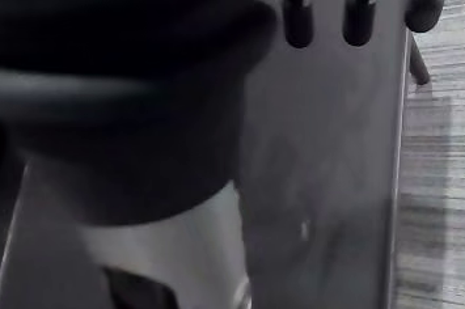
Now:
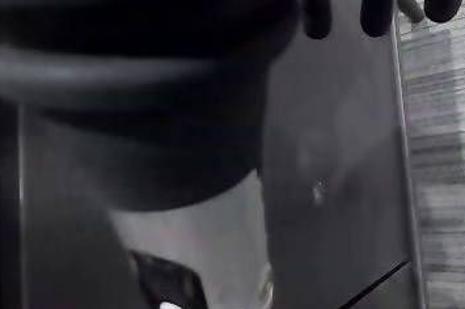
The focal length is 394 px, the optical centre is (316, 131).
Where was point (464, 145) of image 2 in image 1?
[448, 211]
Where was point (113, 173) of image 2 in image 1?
on the gripper
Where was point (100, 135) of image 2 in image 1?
on the gripper
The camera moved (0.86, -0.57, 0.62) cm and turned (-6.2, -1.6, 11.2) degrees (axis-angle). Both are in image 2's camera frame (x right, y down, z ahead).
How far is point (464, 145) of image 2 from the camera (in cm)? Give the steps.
Match in image 1: (448, 211)
Lens distortion: small
Corrected for the turn = (448, 211) rotated by (6.2, 1.6, -11.2) degrees = (467, 140)
Disparity in y = 140 − 145 = -5 px, too small to triangulate
Depth by eye ≈ 62.3 cm
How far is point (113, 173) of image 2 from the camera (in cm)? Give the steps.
Match in image 1: it moves with the camera, so can't triangulate
Depth by eye ≈ 5.5 cm
